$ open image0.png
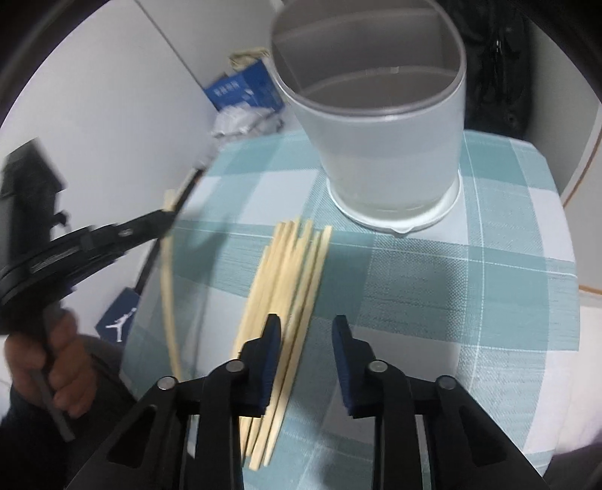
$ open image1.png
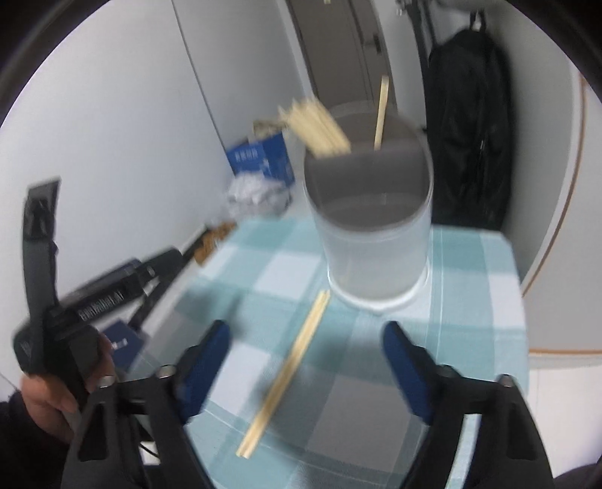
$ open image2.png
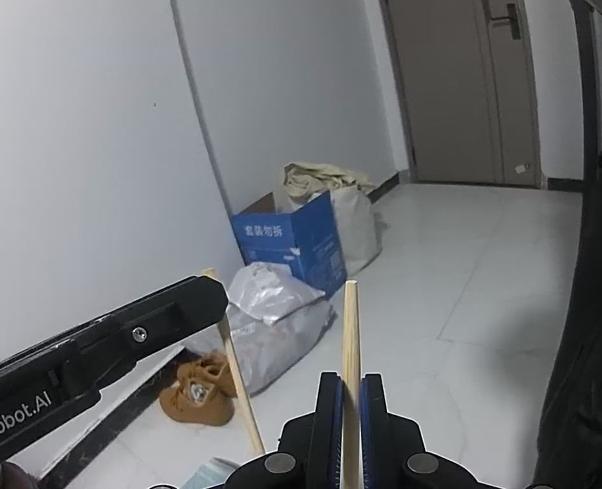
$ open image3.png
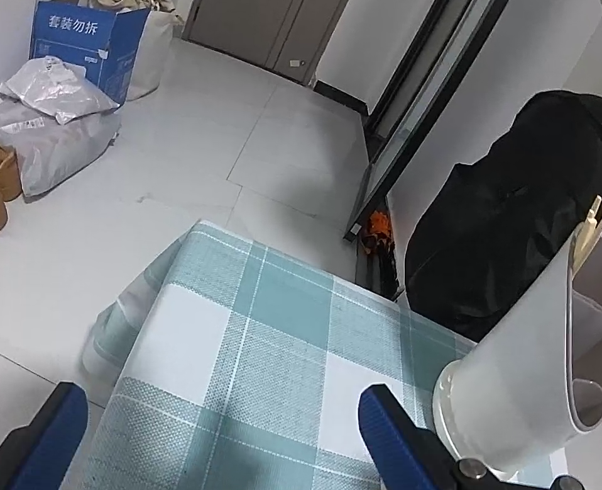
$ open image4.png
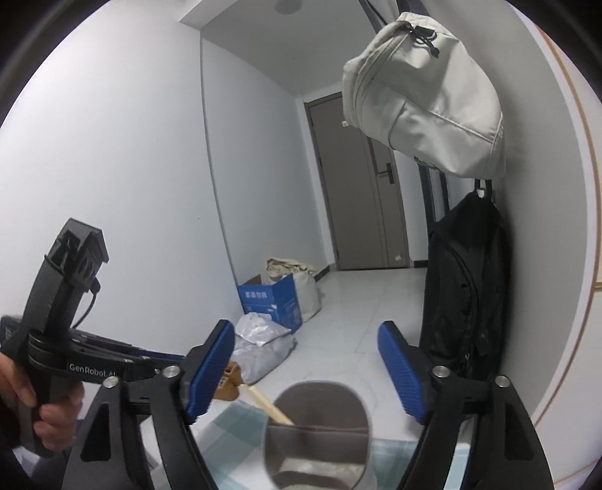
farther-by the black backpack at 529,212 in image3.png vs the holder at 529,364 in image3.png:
237 mm
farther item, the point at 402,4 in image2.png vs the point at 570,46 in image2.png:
the point at 402,4 in image2.png
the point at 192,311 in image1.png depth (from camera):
280 mm
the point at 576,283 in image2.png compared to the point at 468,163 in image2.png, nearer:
the point at 576,283 in image2.png
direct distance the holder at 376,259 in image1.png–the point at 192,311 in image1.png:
243 mm
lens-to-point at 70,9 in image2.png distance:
829 mm
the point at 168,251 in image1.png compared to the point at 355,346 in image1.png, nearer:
the point at 168,251 in image1.png
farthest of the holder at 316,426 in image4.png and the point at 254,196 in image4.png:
the point at 254,196 in image4.png
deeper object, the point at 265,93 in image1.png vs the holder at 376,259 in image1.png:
the point at 265,93 in image1.png
